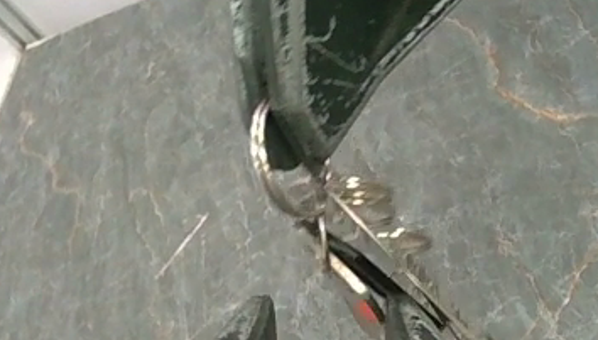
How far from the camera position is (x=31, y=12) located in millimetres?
974

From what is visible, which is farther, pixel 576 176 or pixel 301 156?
pixel 576 176

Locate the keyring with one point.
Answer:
(282, 176)

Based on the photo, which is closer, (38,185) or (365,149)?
(365,149)

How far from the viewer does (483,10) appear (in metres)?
0.62

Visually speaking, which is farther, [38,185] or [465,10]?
[38,185]

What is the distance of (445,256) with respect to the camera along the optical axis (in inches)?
19.45

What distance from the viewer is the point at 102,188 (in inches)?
28.22

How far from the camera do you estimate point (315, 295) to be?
0.53 metres

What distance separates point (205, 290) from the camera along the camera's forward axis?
1.896 feet

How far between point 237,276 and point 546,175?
0.24 meters

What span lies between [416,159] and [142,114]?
0.32m

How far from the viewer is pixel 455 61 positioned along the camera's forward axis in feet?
1.96

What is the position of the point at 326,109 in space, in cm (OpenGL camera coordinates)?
(0.5, 1.1, -13.1)

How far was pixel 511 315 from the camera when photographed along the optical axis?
1.461 feet

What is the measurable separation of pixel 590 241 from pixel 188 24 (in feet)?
1.70

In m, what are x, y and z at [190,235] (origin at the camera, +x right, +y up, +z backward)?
(-0.091, -0.057, -0.623)

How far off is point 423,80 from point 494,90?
6.5 centimetres
